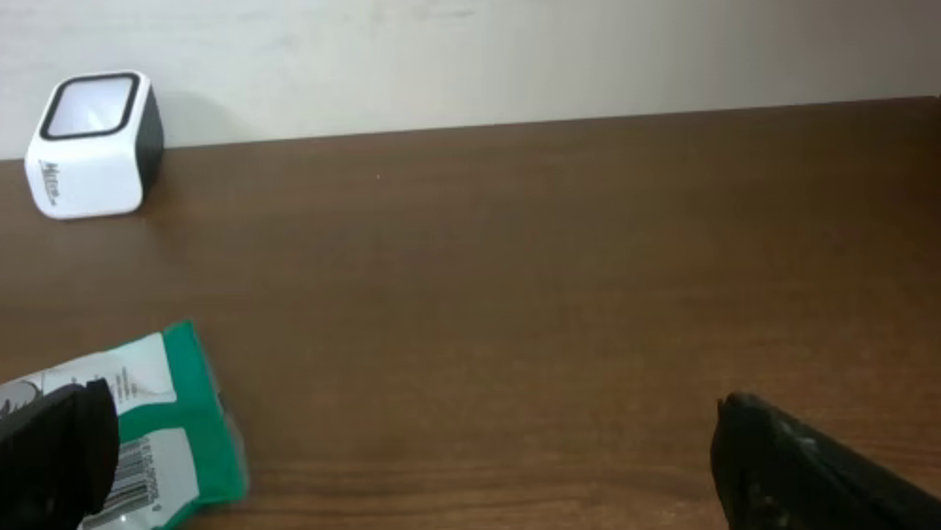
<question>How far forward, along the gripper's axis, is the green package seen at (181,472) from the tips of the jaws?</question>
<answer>0.124 metres.</answer>
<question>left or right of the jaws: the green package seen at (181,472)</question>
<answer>Left.</answer>
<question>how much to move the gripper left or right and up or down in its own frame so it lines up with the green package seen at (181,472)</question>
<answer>0.098 metres left and 0.152 metres down.</answer>
